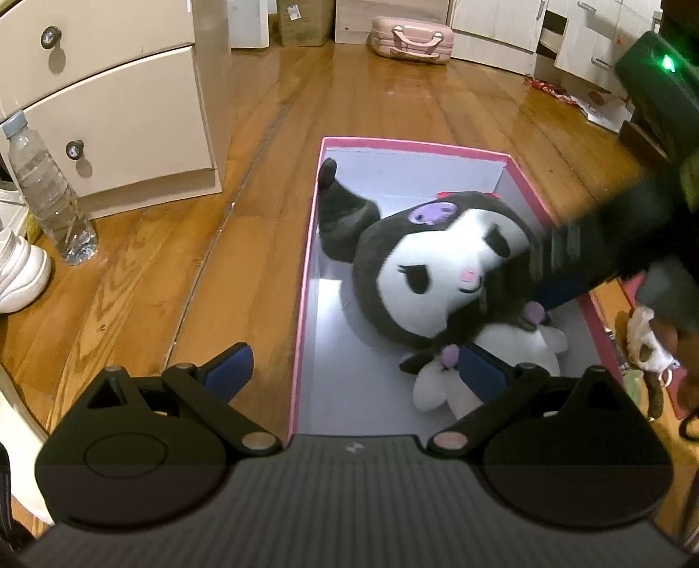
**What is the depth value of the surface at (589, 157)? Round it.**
60 cm

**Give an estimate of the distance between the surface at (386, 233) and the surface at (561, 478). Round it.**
20 cm

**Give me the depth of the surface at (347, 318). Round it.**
30 cm

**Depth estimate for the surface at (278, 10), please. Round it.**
93 cm

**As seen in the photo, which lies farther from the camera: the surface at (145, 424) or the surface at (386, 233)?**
the surface at (386, 233)

